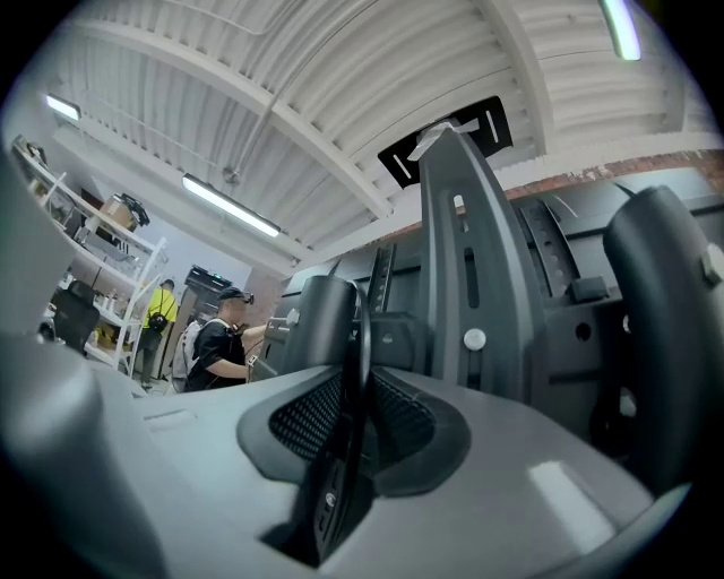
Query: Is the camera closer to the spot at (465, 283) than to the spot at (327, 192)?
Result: Yes
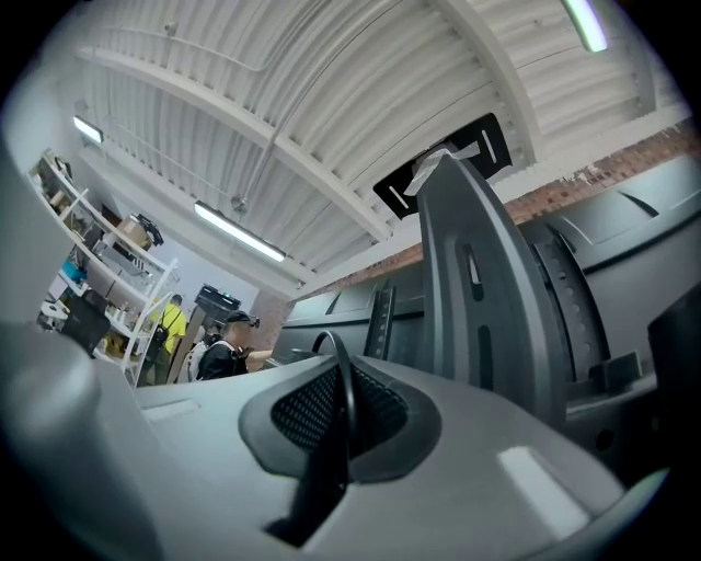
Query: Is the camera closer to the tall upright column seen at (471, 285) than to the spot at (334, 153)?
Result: Yes
